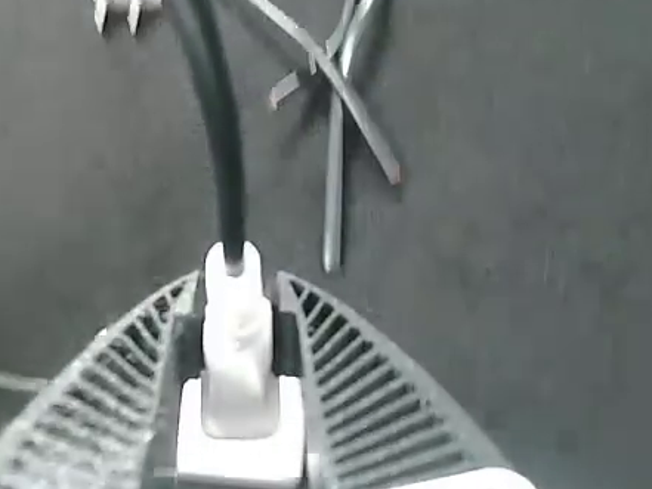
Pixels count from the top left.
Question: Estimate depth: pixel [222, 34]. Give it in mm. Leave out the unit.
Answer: 226

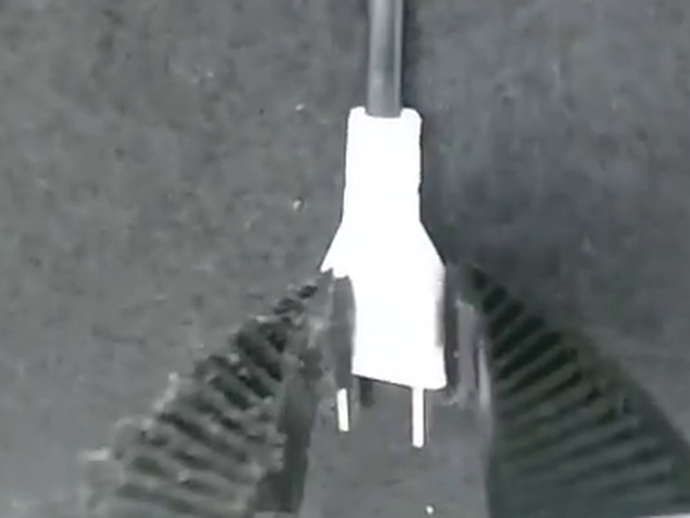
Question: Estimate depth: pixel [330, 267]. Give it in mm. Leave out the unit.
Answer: 127

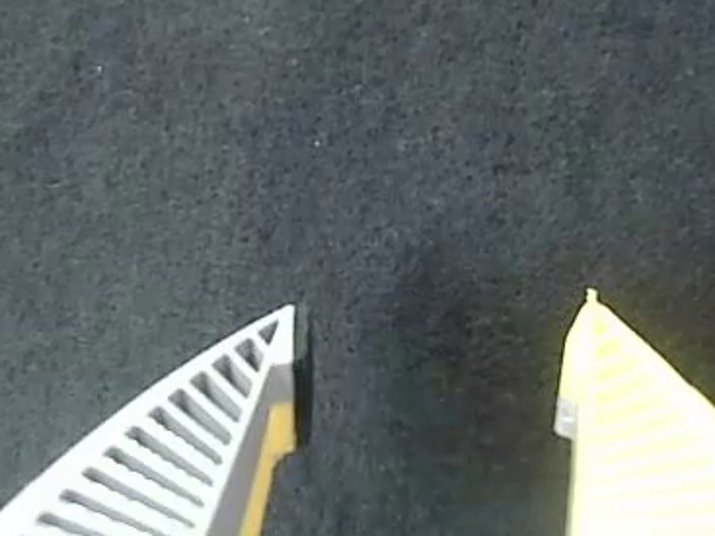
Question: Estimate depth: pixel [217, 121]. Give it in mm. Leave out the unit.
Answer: 147

